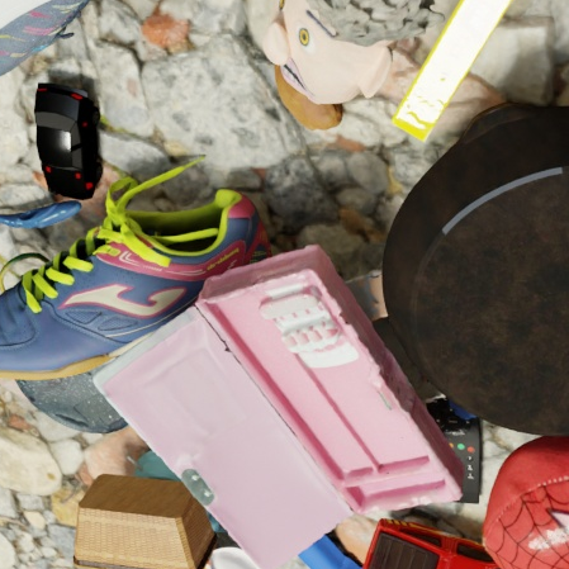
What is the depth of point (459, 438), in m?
0.889
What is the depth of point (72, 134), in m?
0.809
